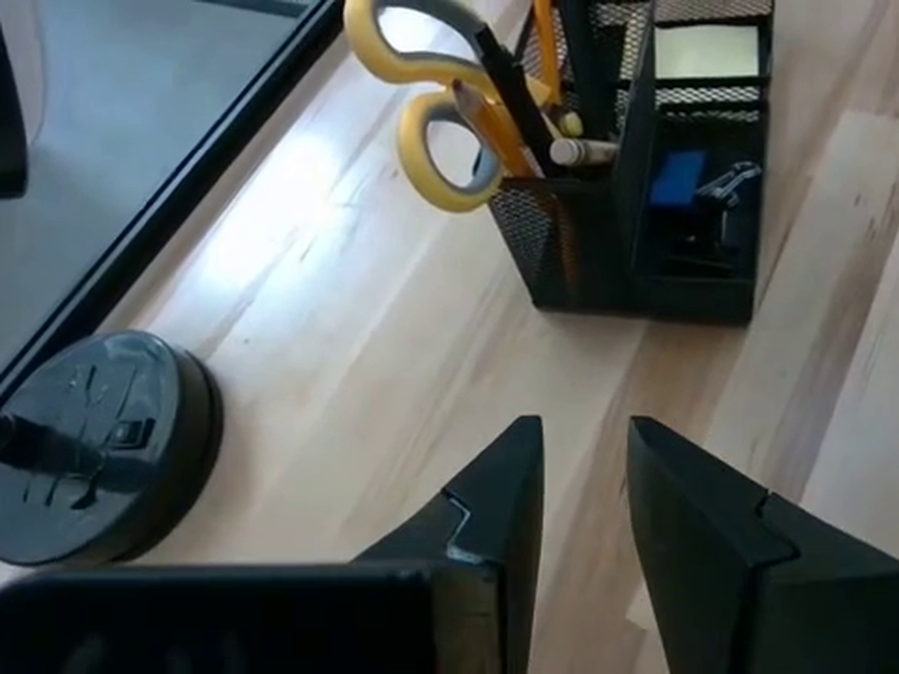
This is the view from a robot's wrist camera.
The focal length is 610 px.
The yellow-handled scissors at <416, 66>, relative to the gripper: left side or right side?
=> I'm going with left.
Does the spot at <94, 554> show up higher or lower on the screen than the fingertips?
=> In the image, the spot at <94, 554> appears lower than the fingertips.
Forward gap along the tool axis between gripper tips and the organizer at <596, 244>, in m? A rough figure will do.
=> Approx. 0.15 meters.
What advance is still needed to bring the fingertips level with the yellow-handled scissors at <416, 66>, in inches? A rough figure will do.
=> Around 4 inches to go.
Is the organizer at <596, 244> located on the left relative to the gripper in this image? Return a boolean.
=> false
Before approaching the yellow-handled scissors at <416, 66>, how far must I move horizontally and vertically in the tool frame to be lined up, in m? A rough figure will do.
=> Shift 0.05 meters left and 0.07 meters up.
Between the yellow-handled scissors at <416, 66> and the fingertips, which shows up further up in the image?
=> In the image, the yellow-handled scissors at <416, 66> appears further up.
